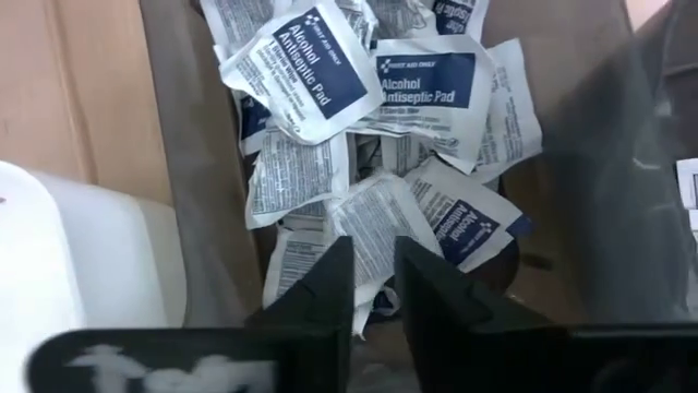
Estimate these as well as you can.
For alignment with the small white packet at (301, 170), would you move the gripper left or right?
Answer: left
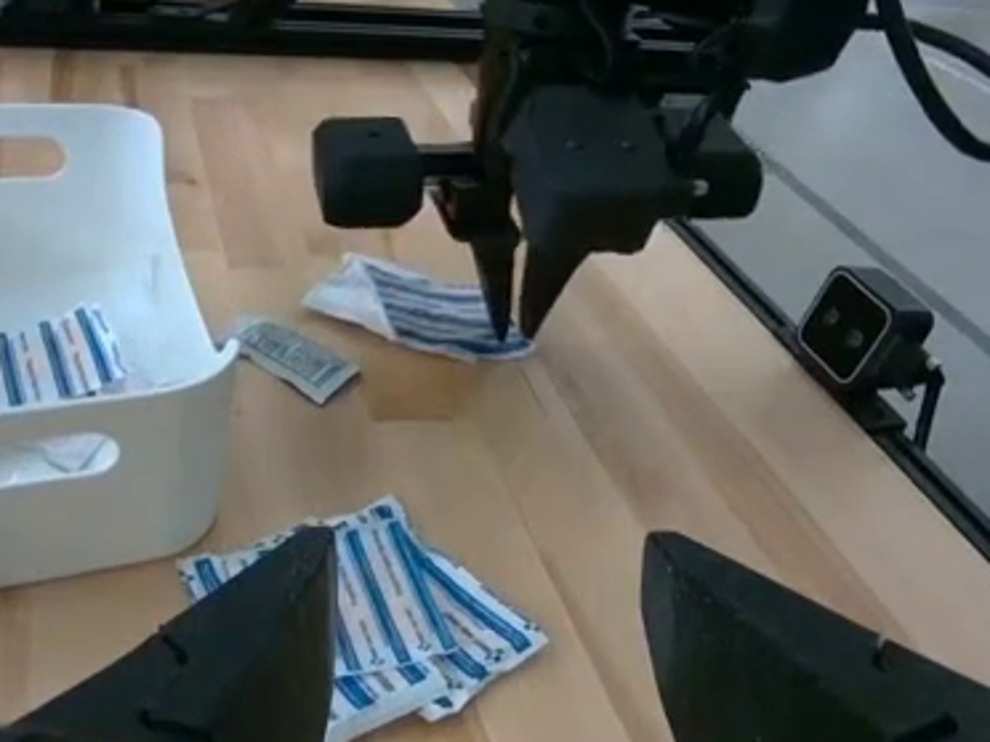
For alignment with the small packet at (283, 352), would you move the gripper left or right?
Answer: left
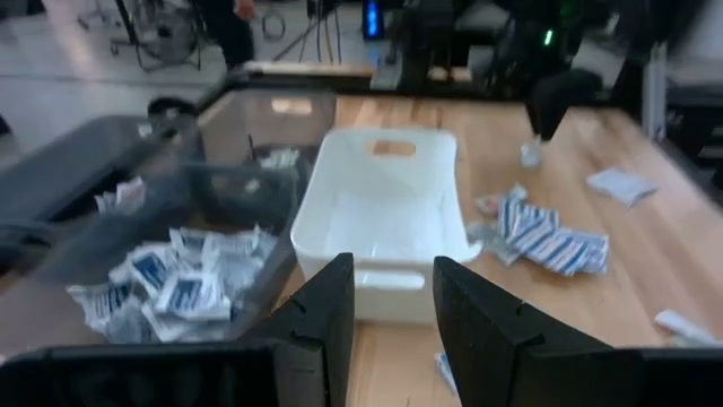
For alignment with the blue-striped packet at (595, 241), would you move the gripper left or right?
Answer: right
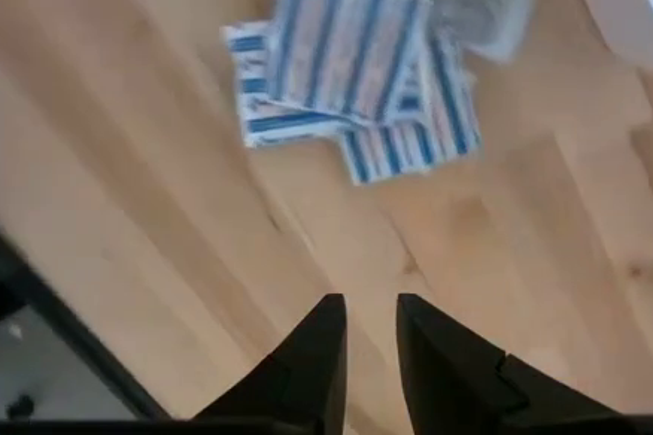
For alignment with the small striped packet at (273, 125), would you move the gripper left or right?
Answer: left
